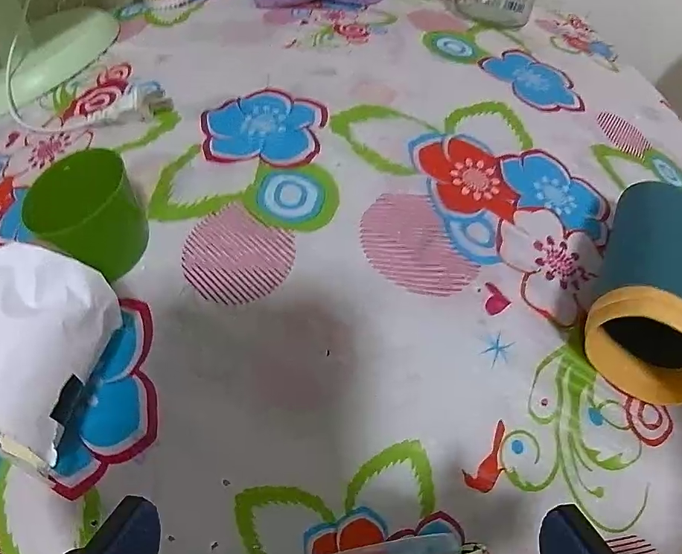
> Say the depth of pixel (132, 351).
7.1 inches.
> More than 12 inches between the camera and pixel (248, 467)? Answer yes or no.
No.
> Which is farther from the spot the photo was taken from, the white paper-wrapped cup @ (14, 342) or the flowered tablecloth @ (312, 328)?
The flowered tablecloth.
> How big is the depth gap between pixel (295, 133) and pixel (628, 230)?
2.9 inches.
> I'd like to know which is nearer the camera: pixel (362, 112) or pixel (313, 240).
Pixel (313, 240).
> Give me the range from the camera to pixel (617, 123).
12.1 inches.
